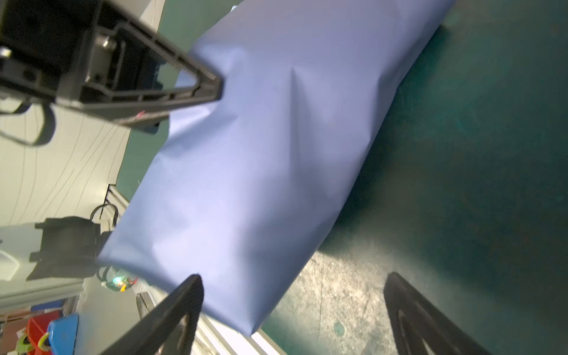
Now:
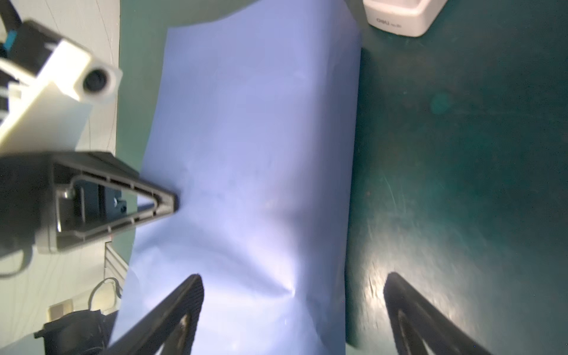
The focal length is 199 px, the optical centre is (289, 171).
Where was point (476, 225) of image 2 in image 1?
[478, 111]
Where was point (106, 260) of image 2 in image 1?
[104, 202]
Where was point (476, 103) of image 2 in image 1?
[487, 14]
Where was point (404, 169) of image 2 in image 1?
[418, 74]
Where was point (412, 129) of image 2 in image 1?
[429, 41]
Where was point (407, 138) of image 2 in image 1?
[424, 48]
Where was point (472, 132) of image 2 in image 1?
[481, 37]
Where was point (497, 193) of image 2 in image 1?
[498, 83]
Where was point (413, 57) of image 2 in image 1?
out of view
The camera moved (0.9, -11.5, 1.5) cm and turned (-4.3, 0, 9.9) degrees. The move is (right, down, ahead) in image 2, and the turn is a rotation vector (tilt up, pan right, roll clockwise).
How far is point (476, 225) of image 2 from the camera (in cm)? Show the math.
Same point in image 1: (478, 111)
Lens distortion: small
Corrected for the turn = (478, 111) rotated by (4.3, 0, -9.9) degrees = (469, 61)
Disparity in y = 61 − 225 = -164 px
Pixels from centre = 61 − 171 = -110 px
Depth = (focal length × move down − pixels from centre × move ahead) / disparity = (199 × (-11.5) − (-110) × 1.5) / (-164) = (-2288.5 − (-165)) / (-164) = -2123.5 / (-164) = 12.9 cm
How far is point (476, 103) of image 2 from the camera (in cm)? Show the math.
Same point in image 1: (487, 14)
Lens distortion: small, but non-square pixels can throw off triangulation
Depth by eye ≈ 13.7 cm
